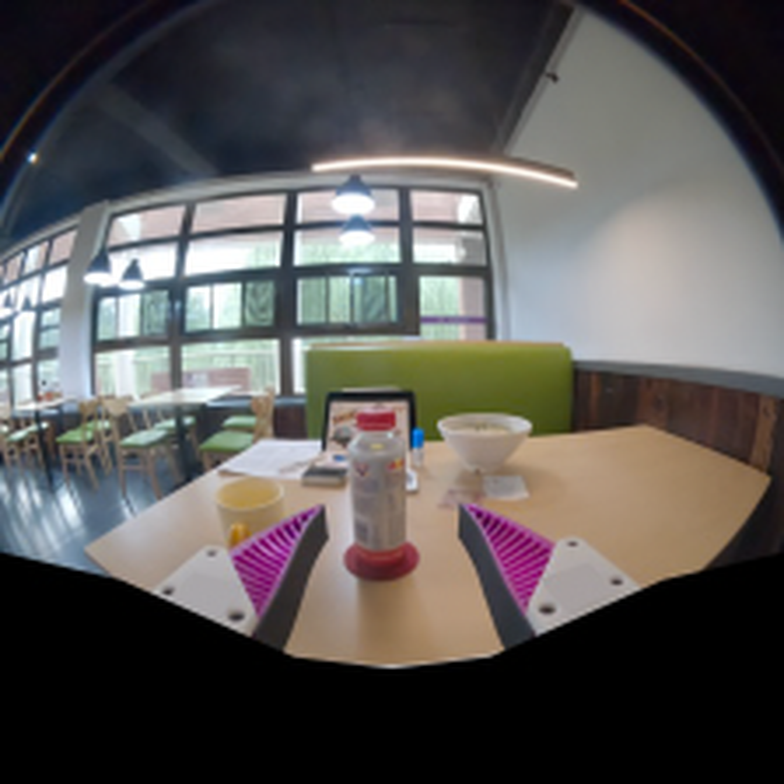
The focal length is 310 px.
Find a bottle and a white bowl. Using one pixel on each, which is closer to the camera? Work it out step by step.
Bottle: pixel (376, 453), depth ≈ 27.9 cm
White bowl: pixel (484, 442), depth ≈ 50.3 cm
Depths: 27.9 < 50.3
Closer to the camera: bottle
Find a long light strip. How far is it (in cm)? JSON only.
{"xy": [516, 166], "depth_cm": 92.2}
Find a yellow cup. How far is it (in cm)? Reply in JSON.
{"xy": [253, 495], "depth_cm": 35.3}
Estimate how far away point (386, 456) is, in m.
0.28
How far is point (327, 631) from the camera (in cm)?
19.8
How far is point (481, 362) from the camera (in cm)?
128.1
